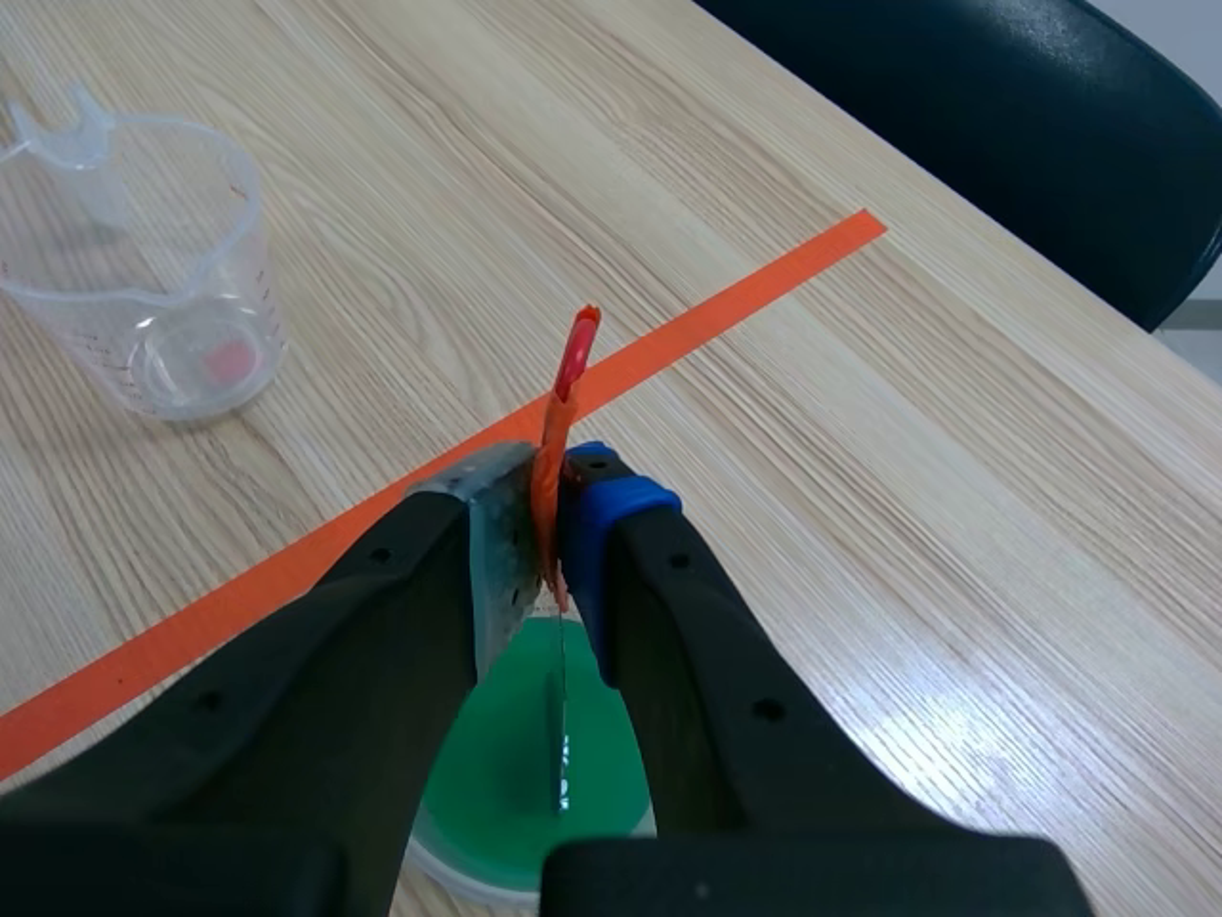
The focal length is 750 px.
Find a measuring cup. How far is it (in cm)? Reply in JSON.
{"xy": [134, 247], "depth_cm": 34.6}
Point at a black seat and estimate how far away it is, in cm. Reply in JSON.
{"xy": [1051, 115], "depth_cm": 43.8}
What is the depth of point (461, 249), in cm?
37.5
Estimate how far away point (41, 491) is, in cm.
28.4
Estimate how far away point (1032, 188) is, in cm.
44.9
